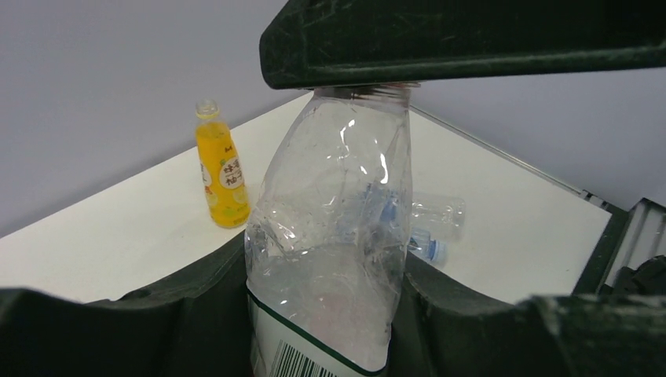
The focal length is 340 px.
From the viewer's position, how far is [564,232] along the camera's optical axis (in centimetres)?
60.9

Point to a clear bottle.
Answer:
(338,236)

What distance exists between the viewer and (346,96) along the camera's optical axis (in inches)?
3.49

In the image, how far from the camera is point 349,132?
8.9cm

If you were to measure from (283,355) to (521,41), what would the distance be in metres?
0.090

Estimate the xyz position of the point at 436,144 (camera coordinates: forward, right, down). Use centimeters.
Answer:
(76.9, 23.8, -10.8)

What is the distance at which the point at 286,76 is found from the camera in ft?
0.262

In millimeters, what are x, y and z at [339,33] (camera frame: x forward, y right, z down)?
(75, 2, -35)

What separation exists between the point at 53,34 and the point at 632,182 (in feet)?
3.320

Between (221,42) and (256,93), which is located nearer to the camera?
(221,42)

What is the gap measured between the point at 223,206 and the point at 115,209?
21.6cm

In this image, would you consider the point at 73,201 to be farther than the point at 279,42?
Yes

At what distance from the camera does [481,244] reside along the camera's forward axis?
0.581 metres

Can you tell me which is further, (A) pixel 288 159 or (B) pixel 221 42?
(B) pixel 221 42

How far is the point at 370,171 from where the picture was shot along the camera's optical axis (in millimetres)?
88

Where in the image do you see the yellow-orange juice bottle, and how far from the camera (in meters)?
(222,177), 0.504 meters

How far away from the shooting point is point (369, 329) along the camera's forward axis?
0.277 feet

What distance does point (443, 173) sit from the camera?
702mm

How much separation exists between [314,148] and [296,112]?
76.5cm
